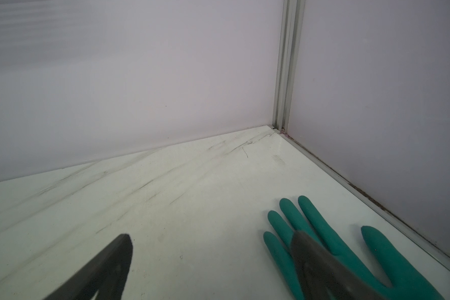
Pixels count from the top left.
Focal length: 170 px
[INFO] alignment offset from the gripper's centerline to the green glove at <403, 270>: Right: 17.7 cm, then down: 7.7 cm
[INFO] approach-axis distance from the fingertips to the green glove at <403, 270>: 3.0 cm
